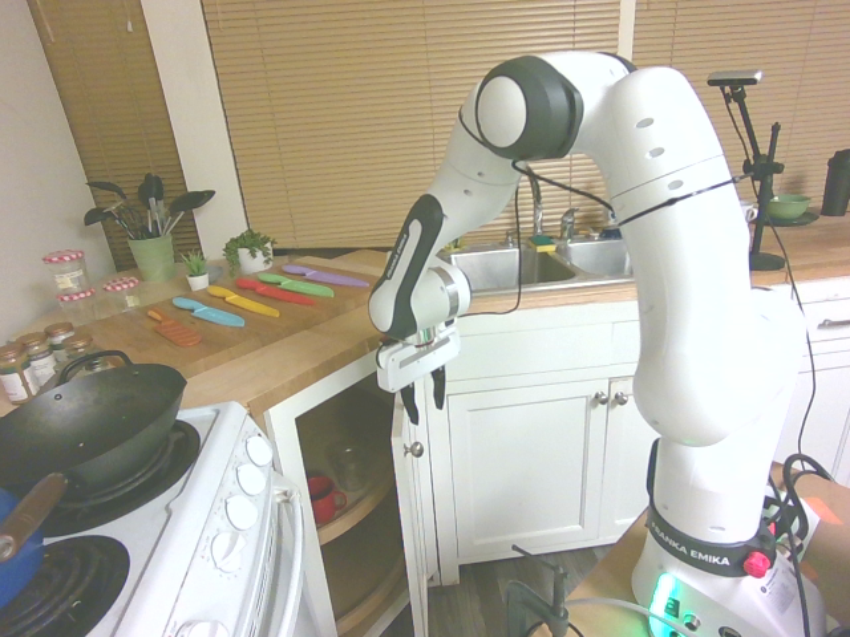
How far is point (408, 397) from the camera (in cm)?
100.3
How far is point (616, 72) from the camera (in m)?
0.569
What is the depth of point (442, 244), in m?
0.744
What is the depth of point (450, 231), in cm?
72.9
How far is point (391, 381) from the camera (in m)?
0.954
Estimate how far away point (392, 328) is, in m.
0.825
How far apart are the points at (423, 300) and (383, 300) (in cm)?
6.3
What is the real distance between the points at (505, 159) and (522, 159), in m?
0.026
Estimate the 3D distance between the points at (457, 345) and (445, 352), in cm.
3.5
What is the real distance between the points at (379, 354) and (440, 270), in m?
0.194
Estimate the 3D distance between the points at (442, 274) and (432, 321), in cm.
8.3
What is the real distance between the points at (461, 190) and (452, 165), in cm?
3.6
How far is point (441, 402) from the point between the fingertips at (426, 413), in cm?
3.8
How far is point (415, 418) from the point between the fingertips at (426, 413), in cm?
4.6
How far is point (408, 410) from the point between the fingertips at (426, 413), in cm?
5.3
